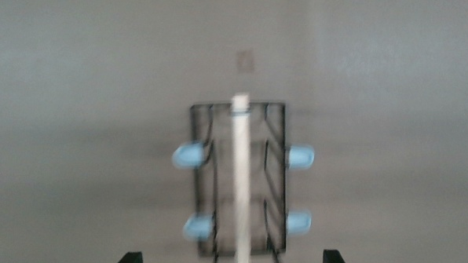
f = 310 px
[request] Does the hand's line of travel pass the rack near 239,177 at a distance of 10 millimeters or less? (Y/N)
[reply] N
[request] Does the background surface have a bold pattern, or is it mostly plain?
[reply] It is mostly plain, with some soft, blurry shading.
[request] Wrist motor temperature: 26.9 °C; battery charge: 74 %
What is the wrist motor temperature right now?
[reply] The wrist motor temperature is 26.9 °C.
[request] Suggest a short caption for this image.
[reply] Blurry wire rack on a grey surface
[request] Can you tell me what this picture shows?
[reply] A blurry view of a dark wire rack with light blue pieces at its sides and a long white bar along its middle, against a plain grey surface.
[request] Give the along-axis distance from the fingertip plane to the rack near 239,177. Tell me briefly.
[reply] I'd say 110 millimeters.
